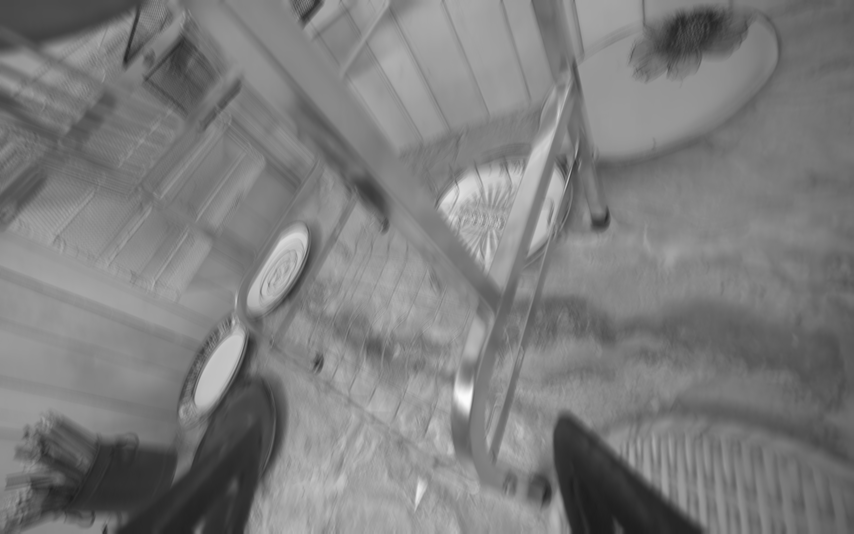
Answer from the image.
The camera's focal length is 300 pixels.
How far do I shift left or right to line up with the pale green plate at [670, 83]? 28.7 centimetres to the right
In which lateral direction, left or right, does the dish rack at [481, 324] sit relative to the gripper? right
